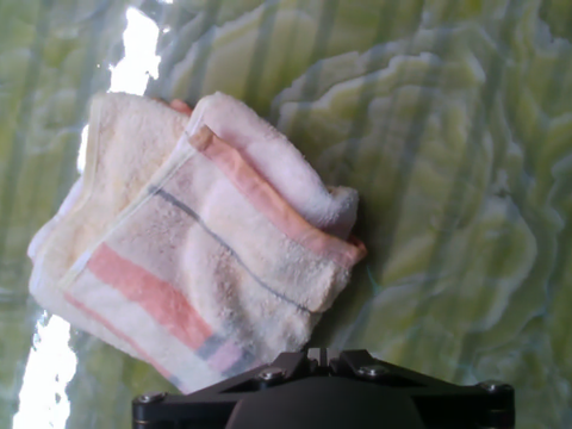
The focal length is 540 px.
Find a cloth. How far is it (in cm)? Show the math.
Position in the image: (204, 279)
Edges: (124, 351), (265, 122)
Apparent size = √((265 - 124)² + (351 - 122)²) = 269 px
Physical size ≈ 18.5 cm
Depth = focal length × physical size / apparent size = 540 × 18.5 / 269 = 37.1 cm
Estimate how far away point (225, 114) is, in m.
0.34
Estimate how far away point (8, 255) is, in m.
0.41
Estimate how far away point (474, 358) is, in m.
0.39
